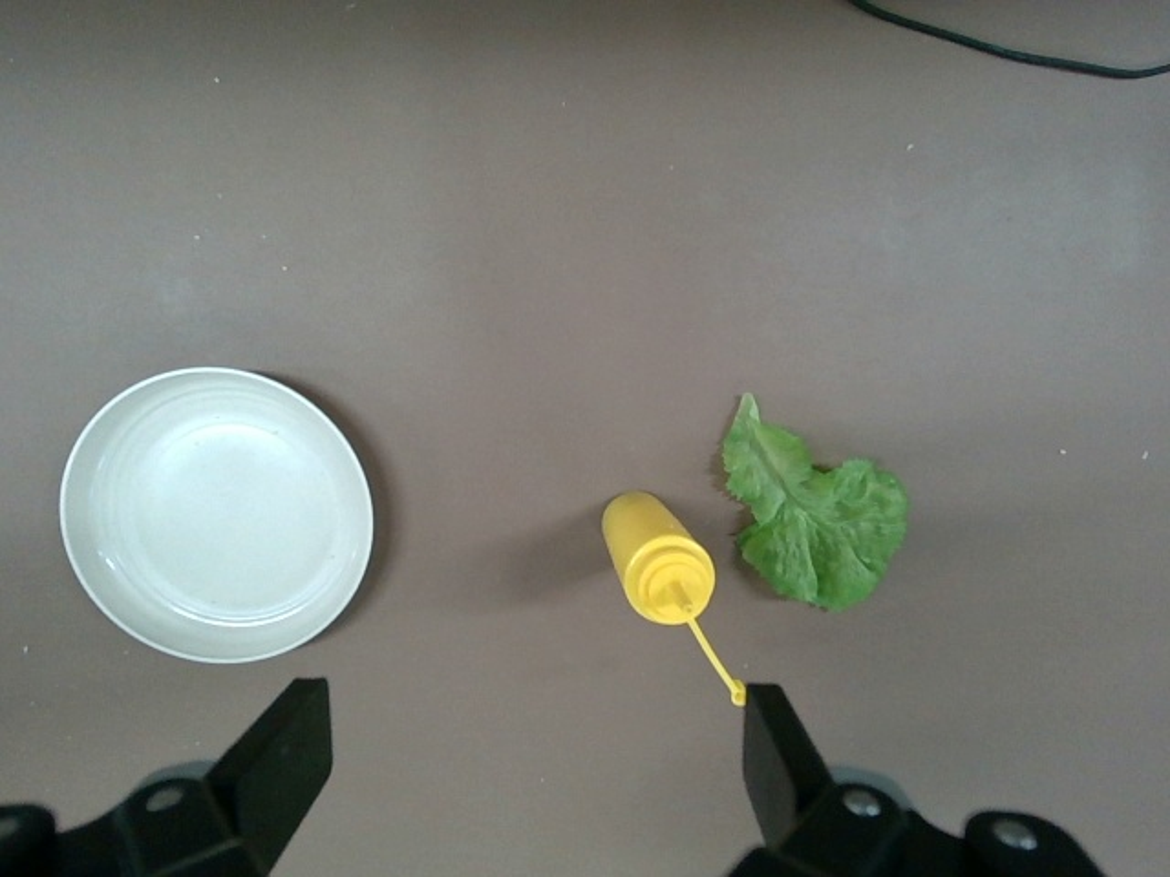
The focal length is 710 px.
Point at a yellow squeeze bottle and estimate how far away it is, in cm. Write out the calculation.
Position in the image: (664, 567)
Edge pixels: (656, 621), (714, 568)
Size in pixels = √((714 - 656)² + (621 - 568)²) = 79 px
Real size ≈ 4.1 cm
Distance = focal length × real size / size in pixels = 710 × 4.1 / 79 = 36.8 cm
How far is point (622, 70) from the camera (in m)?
0.46
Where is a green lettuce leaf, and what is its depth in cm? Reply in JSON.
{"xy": [823, 539], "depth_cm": 50.1}
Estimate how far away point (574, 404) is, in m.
0.49
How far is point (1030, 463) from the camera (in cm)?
51.7
